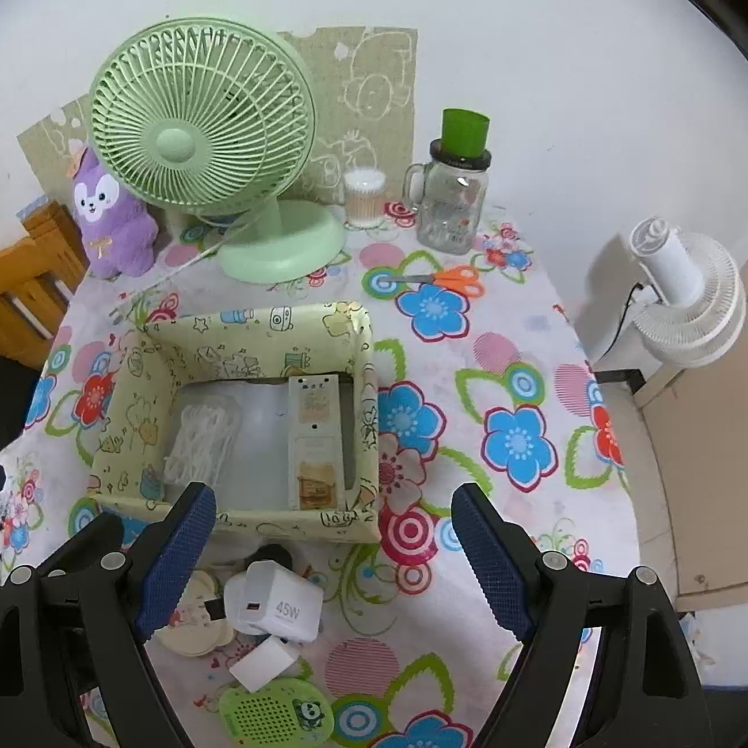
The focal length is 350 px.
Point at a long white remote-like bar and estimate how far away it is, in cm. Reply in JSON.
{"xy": [315, 437], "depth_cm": 28.3}
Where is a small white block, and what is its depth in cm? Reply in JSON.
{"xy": [263, 661], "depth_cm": 19.3}
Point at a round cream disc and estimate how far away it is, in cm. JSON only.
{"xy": [195, 624], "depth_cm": 23.0}
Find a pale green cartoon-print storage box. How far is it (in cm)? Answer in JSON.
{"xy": [232, 521], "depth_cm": 18.7}
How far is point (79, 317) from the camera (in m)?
0.428
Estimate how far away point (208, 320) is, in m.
0.263
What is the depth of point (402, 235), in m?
0.444
